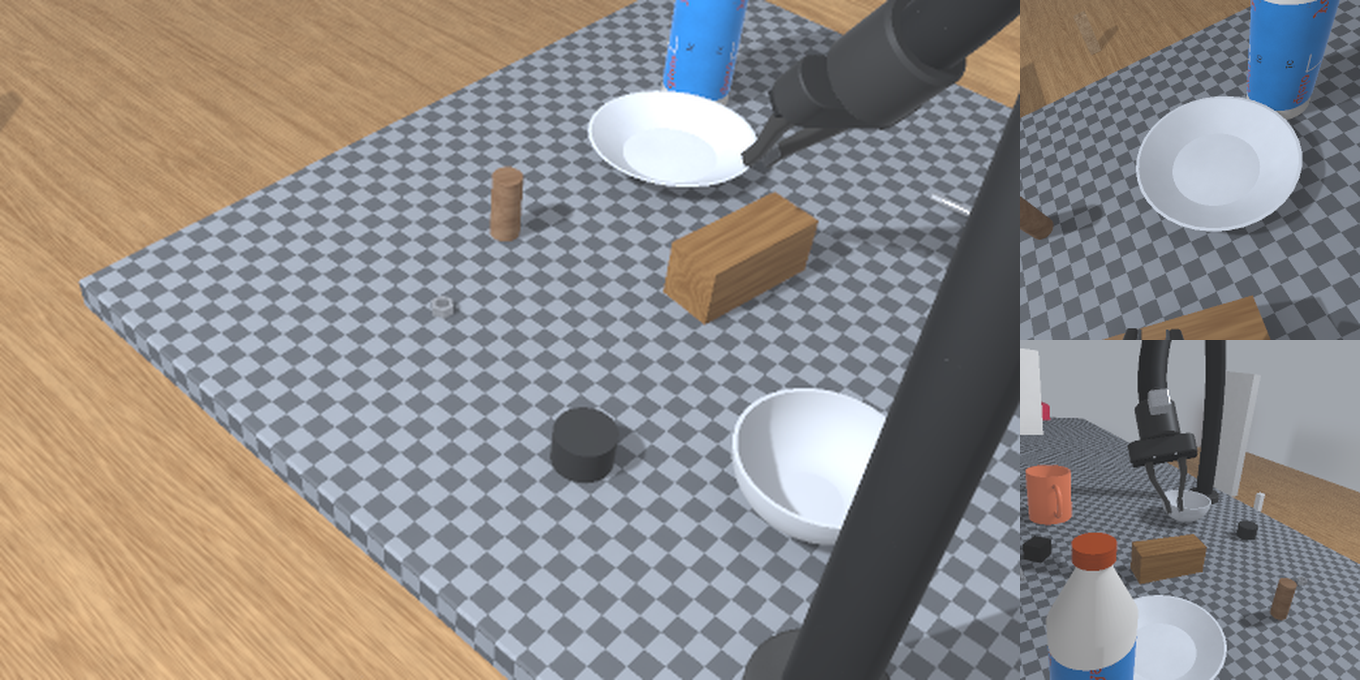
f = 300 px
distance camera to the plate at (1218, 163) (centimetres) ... 31.7
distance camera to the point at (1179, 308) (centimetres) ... 24.5
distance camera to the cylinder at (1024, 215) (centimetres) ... 25.8
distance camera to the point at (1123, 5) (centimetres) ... 234.5
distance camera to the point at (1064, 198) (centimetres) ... 32.0
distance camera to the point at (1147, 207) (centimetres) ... 30.2
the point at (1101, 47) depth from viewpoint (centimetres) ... 210.4
